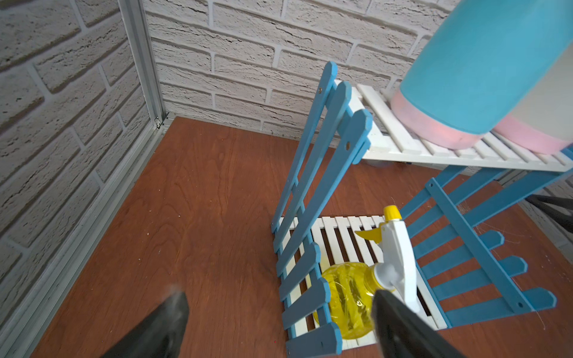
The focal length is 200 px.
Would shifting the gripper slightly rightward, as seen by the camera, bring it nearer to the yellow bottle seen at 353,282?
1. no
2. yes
2
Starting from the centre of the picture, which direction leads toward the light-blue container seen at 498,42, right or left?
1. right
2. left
1
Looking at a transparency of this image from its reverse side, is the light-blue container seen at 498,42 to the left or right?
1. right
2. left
2
